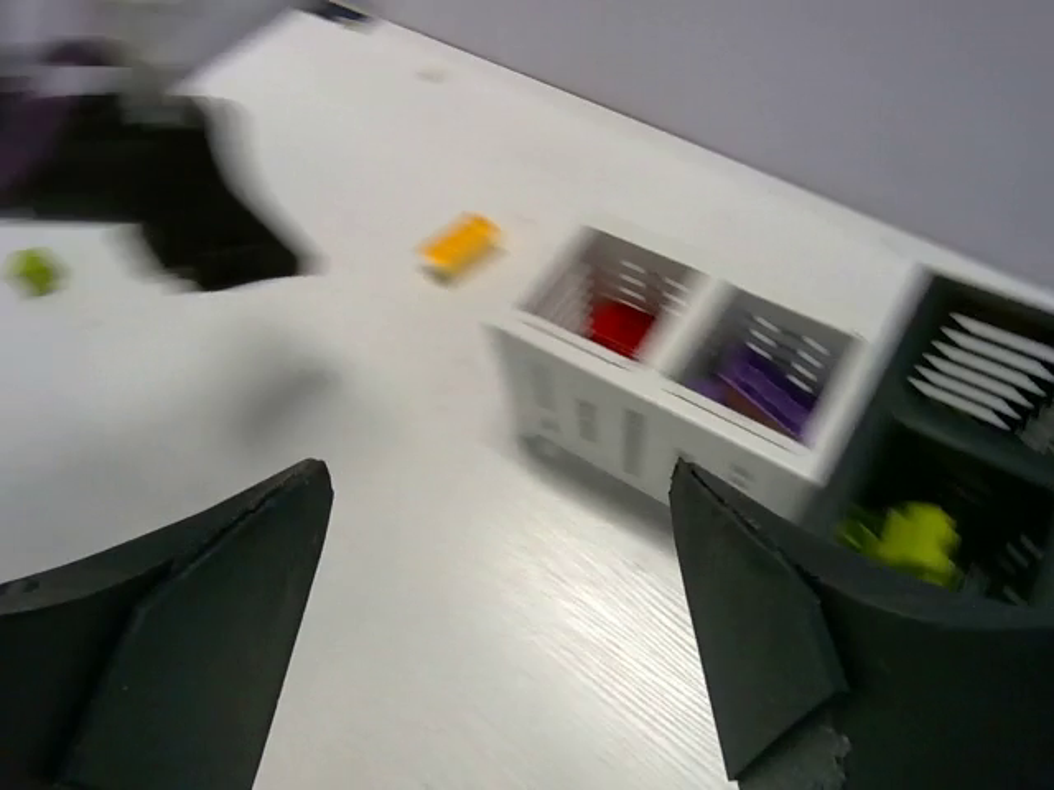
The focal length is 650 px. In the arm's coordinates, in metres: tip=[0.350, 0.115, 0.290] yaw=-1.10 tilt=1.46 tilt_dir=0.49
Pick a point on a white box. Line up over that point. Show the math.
White box: pixel (610, 420)
Spot straight below the gripper: (571, 682)
Error right in the image ~ 0.031 m
Error up in the image ~ 0.122 m
Image right, in the arm's axes = (cos(yaw), sin(yaw)) = (cos(-1.10), sin(-1.10)) = (0.454, -0.891)
Image up, in the arm's axes = (-sin(yaw), cos(yaw)) = (0.891, 0.454)
Move = error right * image right + error up * image up = 0.031 * (0.454, -0.891) + 0.122 * (0.891, 0.454) = (0.123, 0.028) m
Goal = tip + move = (0.350, 0.115) + (0.123, 0.028) = (0.473, 0.143) m
Length of the move = sqrt(0.123**2 + 0.028**2) = 0.126 m
Lined up before the move (within 0.02 m)? 0.126 >= 0.02, so no
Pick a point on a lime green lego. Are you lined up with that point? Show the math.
Lime green lego: pixel (906, 534)
Spot straight below the gripper: (571, 682)
Error right in the image ~ 0.173 m
Error up in the image ~ 0.050 m
Image right, in the arm's axes = (cos(yaw), sin(yaw)) = (cos(-1.10), sin(-1.10)) = (0.454, -0.891)
Image up, in the arm's axes = (-sin(yaw), cos(yaw)) = (0.891, 0.454)
Move = error right * image right + error up * image up = 0.173 * (0.454, -0.891) + 0.050 * (0.891, 0.454) = (0.123, -0.131) m
Goal = tip + move = (0.350, 0.115) + (0.123, -0.131) = (0.473, -0.016) m
Length of the move = sqrt(0.123**2 + (-0.131)**2) = 0.180 m
Lined up (within 0.02 m)? 0.180 >= 0.02, so no
